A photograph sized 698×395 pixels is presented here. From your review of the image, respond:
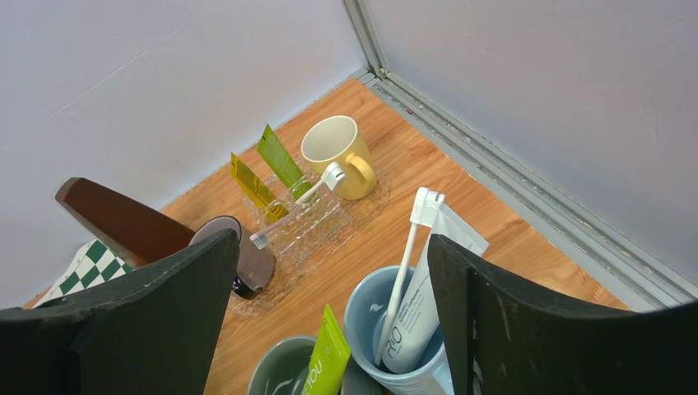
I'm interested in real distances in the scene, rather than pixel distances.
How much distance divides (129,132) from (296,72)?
32.2cm

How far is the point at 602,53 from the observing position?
0.284m

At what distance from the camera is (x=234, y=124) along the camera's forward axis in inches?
27.42

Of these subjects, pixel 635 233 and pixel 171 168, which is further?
pixel 171 168

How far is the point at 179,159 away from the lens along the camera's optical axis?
0.688 m

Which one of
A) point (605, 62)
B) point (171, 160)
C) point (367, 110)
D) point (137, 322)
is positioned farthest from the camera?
point (171, 160)

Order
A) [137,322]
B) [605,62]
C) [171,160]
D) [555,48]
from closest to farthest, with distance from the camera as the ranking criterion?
[137,322]
[605,62]
[555,48]
[171,160]

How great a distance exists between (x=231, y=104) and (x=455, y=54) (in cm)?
41.5

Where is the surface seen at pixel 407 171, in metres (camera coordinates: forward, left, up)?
(0.513, -0.090, 0.035)

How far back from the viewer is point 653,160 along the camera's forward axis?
304 millimetres

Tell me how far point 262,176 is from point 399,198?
0.270 m

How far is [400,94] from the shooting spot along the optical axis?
26.07 inches

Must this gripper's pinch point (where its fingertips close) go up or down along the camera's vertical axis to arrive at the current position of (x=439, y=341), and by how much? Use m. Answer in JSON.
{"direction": "down", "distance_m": 0.096}

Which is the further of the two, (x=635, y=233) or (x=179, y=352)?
(x=635, y=233)

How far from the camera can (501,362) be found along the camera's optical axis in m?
0.078

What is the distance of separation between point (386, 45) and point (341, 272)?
1.464 feet

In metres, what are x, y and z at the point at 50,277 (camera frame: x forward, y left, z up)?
(0.715, 0.603, -0.168)

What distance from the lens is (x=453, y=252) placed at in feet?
0.377

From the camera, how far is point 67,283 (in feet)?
2.226

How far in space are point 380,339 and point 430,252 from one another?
20.5 cm

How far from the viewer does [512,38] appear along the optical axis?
1.195 ft

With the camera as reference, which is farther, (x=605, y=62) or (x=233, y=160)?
(x=233, y=160)

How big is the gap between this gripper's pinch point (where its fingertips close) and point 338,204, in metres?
0.306

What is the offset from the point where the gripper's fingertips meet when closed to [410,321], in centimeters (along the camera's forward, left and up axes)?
(12.4, -5.6, -7.9)

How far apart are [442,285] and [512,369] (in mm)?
51

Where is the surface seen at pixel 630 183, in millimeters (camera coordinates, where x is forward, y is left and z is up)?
(342, -279, 12)

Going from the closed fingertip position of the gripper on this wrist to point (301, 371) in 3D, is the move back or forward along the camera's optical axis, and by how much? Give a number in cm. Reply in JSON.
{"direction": "forward", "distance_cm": 17.3}
